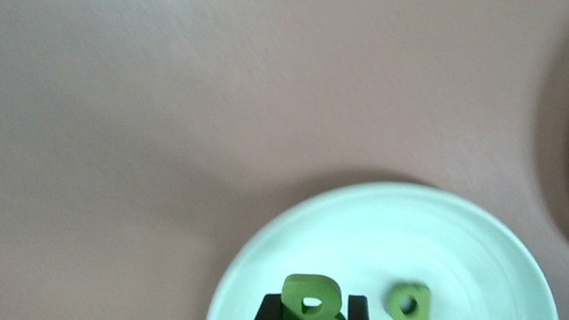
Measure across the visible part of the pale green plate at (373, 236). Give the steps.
Physical span ≈ 17.4 cm
Opposite edges: (241, 253), (556, 311)
Span in the image = √((556 - 241)² + (311 - 253)²) = 320 px
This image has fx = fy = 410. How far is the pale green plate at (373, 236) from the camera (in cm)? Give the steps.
Distance from the camera = focal length × physical span / span in the image = 410 × 17.4 / 320 = 22.3 cm
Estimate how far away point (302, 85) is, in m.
0.227
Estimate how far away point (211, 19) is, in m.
0.220
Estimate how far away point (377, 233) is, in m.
0.234
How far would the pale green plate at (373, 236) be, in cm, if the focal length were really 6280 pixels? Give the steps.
Distance from the camera = focal length × physical span / span in the image = 6280 × 17.4 / 320 = 341.5 cm
